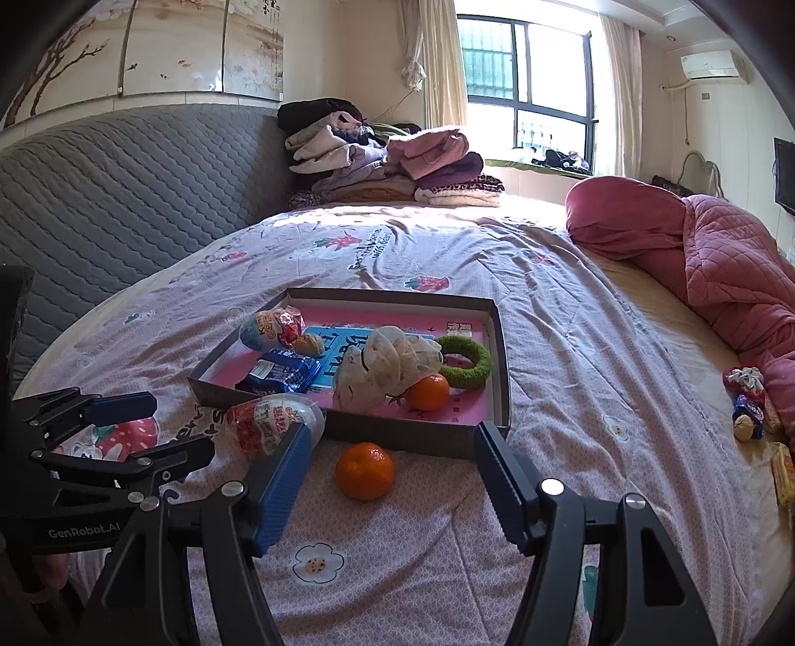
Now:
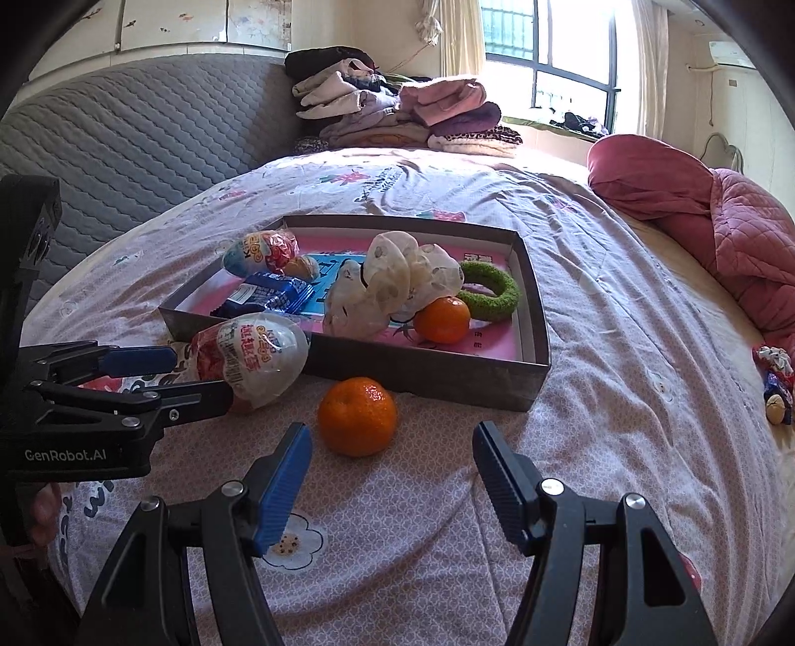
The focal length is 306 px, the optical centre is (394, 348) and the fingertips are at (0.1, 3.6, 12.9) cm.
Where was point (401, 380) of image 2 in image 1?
[396, 443]
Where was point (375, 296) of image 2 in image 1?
[374, 380]
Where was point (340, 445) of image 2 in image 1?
[353, 492]
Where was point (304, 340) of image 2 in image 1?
[321, 415]
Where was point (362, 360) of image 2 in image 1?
[366, 428]
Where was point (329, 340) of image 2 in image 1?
[340, 414]
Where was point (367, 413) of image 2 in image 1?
[373, 468]
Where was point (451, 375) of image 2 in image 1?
[433, 437]
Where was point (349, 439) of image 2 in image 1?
[359, 487]
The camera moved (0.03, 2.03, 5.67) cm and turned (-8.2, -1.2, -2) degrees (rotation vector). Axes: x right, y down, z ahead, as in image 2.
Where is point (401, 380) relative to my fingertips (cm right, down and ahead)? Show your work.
Match in image 1: (396, 443)
Lens distortion: too large to triangulate
Estimated depth ~ 17.9 cm
Right of the camera = (x - centre x) * depth / focal length = (401 - 394) * 17.9 / 306 = 0.4 cm
Down from the camera = (y - centre y) * depth / focal length = (380 - 348) * 17.9 / 306 = 1.9 cm
Offset = (right, down, depth) - fingertips = (0.4, 1.9, 17.9) - (0.1, 3.6, 12.9) = (0.3, -1.7, 5.0) cm
Is that point where the fingertips would close? no
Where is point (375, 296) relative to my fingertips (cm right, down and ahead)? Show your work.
Match in image 1: (374, 380)
Lens distortion: small
With the camera's turn undone = (374, 380) rotated by (8.2, 1.2, 2) degrees = (380, 335)
Parallax in y = 335 - 296 = 39 px
Pixels from centre = 335 - 348 = -13 px
Depth = (focal length * move down - pixels from centre * move ahead) / parallax = (306 * 2.03 - (-13) * 5.67) / 39 = (621.18 - (-73.71)) / 39 = 694.89 / 39 = 17.8 cm
Right of the camera = (x - centre x) * depth / focal length = (375 - 394) * 17.8 / 306 = -1.1 cm
Down from the camera = (y - centre y) * depth / focal length = (296 - 348) * 17.8 / 306 = -3.0 cm
Offset = (right, down, depth) - fingertips = (-1.1, -3.0, 17.8) - (0.1, 3.6, 12.9) = (-1.2, -6.6, 4.9) cm
Is that point where the fingertips would close? no
